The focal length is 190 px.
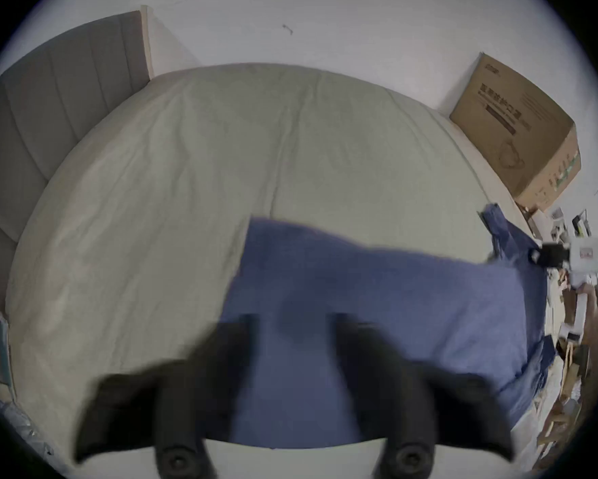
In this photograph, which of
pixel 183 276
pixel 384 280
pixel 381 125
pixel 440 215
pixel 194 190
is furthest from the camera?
pixel 381 125

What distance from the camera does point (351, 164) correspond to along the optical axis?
0.260 m

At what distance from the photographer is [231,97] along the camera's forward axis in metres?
0.333

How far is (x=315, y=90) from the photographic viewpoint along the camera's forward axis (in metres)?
0.414

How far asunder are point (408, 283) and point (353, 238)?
7.6 cm

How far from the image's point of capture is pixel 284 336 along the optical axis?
5.50 inches

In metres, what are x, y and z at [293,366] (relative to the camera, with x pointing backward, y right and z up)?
(-0.129, -0.004, -0.098)

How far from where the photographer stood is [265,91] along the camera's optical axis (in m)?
0.363

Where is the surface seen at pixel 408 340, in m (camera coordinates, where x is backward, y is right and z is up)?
(-0.147, 0.103, -0.095)

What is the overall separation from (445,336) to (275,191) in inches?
9.81

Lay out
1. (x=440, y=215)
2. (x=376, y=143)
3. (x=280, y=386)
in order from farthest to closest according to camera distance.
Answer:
(x=376, y=143) > (x=440, y=215) > (x=280, y=386)

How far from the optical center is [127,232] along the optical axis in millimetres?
156

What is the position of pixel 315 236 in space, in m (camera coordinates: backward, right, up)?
(-0.189, 0.016, 0.003)

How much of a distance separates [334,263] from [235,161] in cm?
17.5

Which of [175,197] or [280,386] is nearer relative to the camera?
[280,386]

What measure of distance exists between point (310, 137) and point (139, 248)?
28.0 cm

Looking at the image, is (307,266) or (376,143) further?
(376,143)

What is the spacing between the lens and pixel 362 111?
0.387 meters

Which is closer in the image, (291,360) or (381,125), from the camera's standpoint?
(291,360)

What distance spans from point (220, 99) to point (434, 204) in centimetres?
46.2

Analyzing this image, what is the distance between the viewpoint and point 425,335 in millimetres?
150

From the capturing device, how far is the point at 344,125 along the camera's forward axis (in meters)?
0.322

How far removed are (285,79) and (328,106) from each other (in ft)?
0.699
